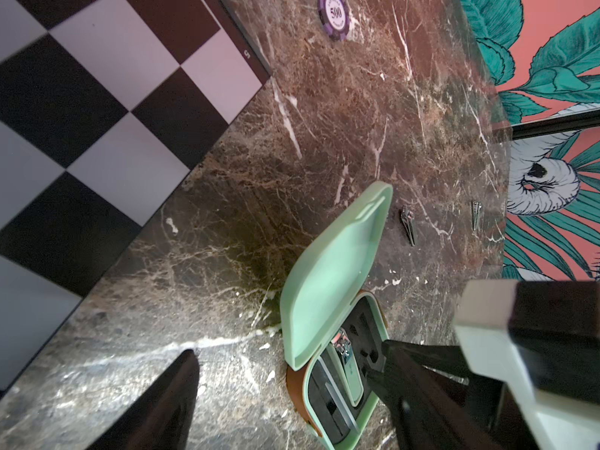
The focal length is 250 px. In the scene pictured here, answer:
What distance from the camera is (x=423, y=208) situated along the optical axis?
14.01 inches

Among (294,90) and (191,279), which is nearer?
(191,279)

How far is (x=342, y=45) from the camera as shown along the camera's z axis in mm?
232

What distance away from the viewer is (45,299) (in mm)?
85

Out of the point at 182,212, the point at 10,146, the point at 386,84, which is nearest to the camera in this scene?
the point at 10,146

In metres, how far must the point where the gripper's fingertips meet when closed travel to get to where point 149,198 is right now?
0.09

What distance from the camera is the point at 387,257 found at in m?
0.29

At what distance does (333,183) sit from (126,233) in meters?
0.17

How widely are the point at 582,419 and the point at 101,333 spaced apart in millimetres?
201

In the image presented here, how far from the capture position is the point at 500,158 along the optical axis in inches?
25.51

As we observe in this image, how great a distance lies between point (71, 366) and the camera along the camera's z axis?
111 mm

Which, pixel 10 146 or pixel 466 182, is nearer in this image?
pixel 10 146

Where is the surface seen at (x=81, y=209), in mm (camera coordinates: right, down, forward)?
(-82, -5, 90)

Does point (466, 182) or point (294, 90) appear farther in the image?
point (466, 182)

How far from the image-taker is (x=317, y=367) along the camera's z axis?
19.5 cm

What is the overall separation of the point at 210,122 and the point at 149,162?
0.04m

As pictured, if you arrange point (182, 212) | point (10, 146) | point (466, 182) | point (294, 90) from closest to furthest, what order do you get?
1. point (10, 146)
2. point (182, 212)
3. point (294, 90)
4. point (466, 182)

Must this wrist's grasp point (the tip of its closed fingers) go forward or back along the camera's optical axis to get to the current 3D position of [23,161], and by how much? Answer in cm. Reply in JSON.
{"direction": "back", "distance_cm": 1.7}

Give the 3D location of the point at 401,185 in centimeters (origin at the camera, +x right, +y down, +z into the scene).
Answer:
(12.2, -4.5, 31.2)

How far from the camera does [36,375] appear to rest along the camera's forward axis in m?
0.10

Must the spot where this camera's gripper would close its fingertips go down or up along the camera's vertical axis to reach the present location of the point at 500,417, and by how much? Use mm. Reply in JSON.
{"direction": "down", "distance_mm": 36}

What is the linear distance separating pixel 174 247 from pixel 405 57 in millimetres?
336

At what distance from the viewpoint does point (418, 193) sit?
0.35m

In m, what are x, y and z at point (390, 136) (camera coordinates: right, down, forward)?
(0.104, -0.096, 0.294)

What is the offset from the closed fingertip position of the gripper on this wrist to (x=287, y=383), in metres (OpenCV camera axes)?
(-0.006, 0.064, 0.097)

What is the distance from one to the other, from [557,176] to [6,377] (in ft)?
3.33

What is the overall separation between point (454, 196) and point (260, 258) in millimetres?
393
